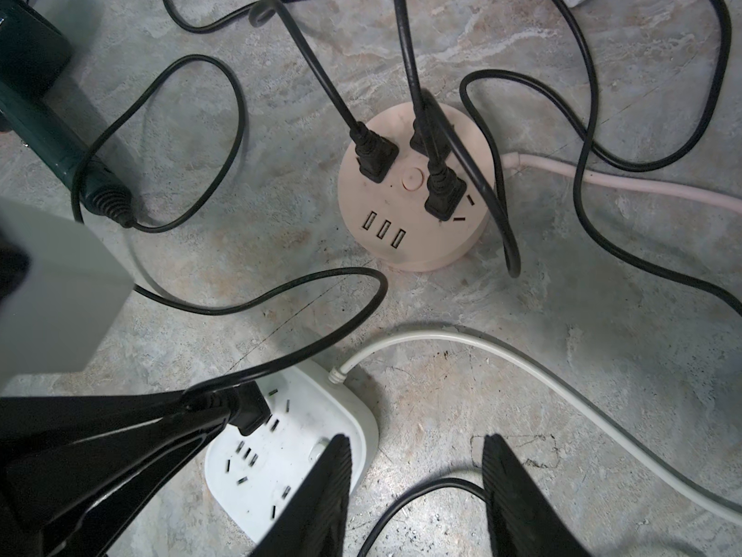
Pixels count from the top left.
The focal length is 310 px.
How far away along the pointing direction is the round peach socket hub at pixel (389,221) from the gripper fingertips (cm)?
14.1 centimetres
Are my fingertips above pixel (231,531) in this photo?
yes
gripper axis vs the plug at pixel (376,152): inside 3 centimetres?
no
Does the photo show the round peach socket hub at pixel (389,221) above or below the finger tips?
above
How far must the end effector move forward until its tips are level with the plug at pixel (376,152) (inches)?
5.7 inches
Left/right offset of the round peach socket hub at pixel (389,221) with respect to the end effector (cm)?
left by 1.6 centimetres
